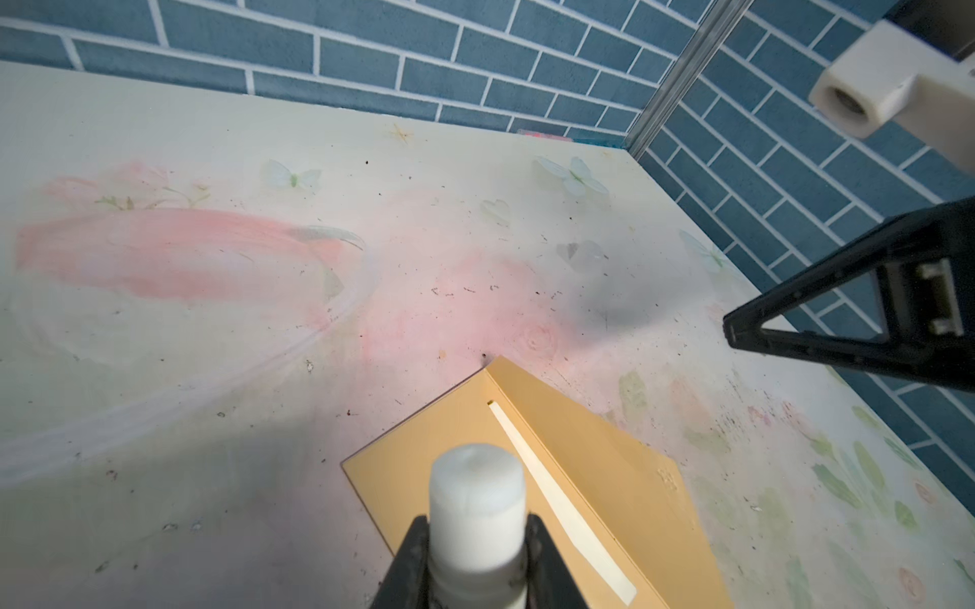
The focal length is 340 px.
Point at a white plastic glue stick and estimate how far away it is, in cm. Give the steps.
Pixel: (475, 563)
Edge pixels: (429, 526), (524, 526)
Size in the image = 524 - 429 = 95 px
True size ~ 2.2 cm
Depth = focal length * true size / size in the image = 340 * 2.2 / 95 = 7.9 cm
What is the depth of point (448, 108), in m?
0.464
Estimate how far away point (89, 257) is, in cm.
19.5
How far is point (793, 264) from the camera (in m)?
0.519
